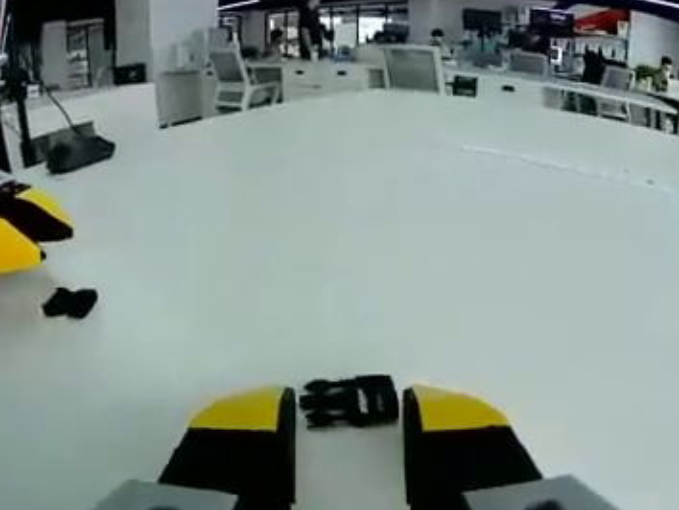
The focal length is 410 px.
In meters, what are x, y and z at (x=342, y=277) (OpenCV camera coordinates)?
(0.001, 0.012, 0.217)

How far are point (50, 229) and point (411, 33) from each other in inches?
212.67

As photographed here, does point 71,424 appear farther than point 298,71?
No

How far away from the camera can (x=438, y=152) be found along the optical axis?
44.9 cm

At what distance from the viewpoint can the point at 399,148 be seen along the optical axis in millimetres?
464

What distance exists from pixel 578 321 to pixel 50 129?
7.063ft

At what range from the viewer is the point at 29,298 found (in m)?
0.189

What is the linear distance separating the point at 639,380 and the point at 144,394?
0.203 metres

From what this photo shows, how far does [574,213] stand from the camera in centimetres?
28.9

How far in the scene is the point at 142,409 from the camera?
0.438ft

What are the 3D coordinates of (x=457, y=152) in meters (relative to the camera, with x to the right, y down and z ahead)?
(0.138, -0.118, 0.447)

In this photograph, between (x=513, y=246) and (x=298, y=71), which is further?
(x=298, y=71)

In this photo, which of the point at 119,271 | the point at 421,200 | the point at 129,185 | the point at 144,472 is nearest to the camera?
the point at 144,472

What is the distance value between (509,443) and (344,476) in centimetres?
5.7

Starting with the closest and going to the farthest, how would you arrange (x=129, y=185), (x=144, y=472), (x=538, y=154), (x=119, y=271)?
(x=144, y=472) < (x=119, y=271) < (x=129, y=185) < (x=538, y=154)

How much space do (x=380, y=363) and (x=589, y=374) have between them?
90 millimetres

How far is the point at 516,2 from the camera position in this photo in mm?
4116

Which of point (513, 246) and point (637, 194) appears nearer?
point (513, 246)

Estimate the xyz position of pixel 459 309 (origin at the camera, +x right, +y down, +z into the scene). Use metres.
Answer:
(0.057, 0.027, 0.188)

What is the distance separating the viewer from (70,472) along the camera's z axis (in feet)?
0.335

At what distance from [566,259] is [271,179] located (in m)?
0.260

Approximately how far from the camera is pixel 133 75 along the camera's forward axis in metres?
4.279

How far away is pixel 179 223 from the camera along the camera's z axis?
0.282 m
